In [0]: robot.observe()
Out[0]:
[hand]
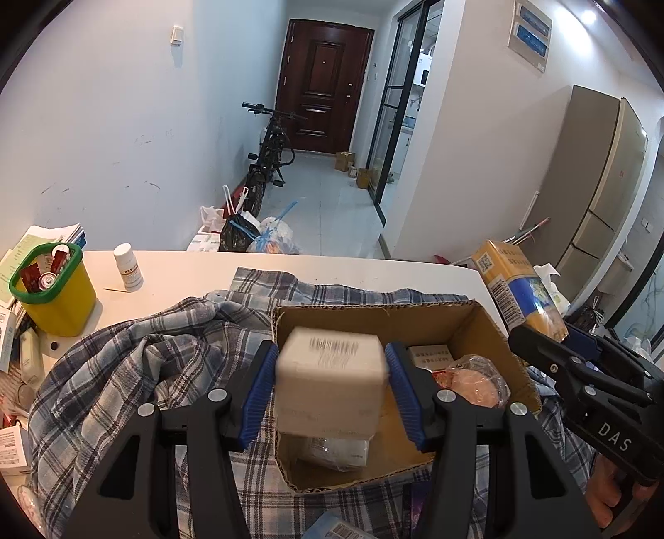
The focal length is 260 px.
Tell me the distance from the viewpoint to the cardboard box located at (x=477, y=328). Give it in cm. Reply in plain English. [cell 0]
It's 23.4 cm away.

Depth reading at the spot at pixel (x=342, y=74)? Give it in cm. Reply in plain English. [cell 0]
Around 276.6 cm.

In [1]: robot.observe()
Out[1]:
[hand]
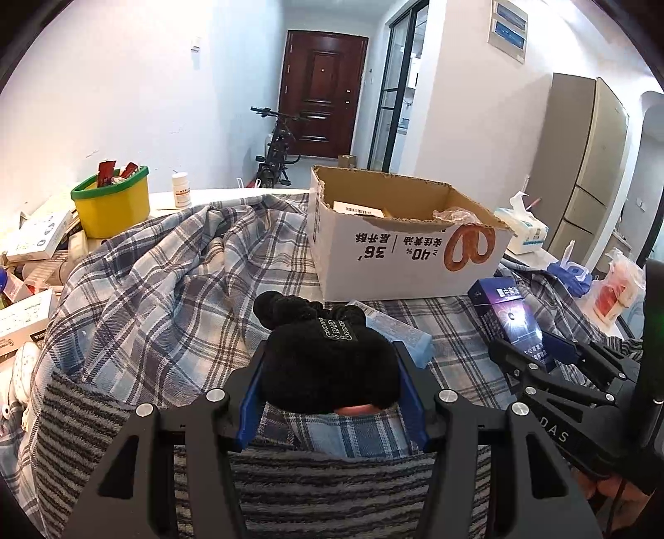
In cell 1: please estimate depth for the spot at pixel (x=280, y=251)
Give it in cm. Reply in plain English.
Close to 30.2 cm.

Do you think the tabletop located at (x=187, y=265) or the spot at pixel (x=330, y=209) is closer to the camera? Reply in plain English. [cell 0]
The tabletop located at (x=187, y=265) is closest.

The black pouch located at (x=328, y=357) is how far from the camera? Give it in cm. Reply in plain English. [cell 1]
The black pouch located at (x=328, y=357) sits about 9.1 cm away.

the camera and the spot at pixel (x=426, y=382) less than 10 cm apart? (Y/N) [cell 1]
Y.

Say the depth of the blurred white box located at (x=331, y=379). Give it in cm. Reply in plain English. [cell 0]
The depth is 9.7 cm.

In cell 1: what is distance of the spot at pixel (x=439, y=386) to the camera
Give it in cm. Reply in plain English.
Estimated at 7.6 cm.

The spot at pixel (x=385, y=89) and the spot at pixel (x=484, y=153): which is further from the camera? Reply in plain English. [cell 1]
The spot at pixel (x=385, y=89), it's more distant.

